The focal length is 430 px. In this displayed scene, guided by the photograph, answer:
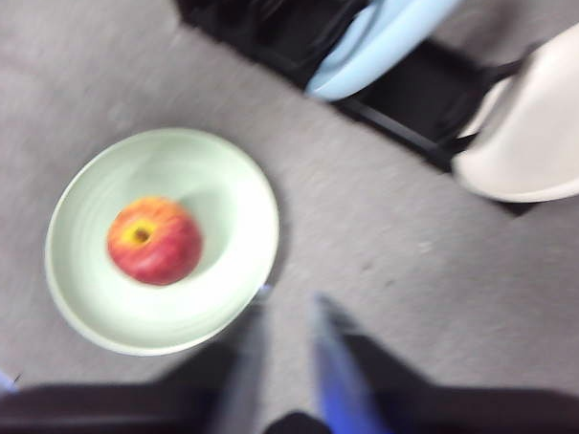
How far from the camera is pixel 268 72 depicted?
44.8 centimetres

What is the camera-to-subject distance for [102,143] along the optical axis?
0.428m

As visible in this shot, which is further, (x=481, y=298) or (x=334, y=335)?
(x=481, y=298)

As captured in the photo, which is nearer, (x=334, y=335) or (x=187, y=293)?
(x=334, y=335)

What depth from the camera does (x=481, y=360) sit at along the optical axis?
360 millimetres

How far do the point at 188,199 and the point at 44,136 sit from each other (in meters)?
0.162

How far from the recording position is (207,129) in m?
0.431

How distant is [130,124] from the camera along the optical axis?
434 mm

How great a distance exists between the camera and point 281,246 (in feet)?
1.297

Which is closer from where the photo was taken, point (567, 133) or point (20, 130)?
point (567, 133)

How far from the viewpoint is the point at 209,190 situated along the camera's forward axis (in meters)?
0.410

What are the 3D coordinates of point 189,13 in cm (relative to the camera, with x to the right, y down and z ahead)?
(-10.2, -20.9, 44.6)

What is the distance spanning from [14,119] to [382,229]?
0.381m

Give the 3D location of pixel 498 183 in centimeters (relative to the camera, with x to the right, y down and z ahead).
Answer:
(15.7, -2.6, 32.7)

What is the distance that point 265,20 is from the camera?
0.432 meters

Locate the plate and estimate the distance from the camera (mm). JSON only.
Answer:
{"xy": [231, 196], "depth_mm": 407}

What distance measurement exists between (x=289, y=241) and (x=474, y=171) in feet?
0.550

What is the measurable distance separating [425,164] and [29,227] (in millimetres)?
376

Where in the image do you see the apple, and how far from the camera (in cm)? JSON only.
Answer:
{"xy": [155, 241], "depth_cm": 32.9}
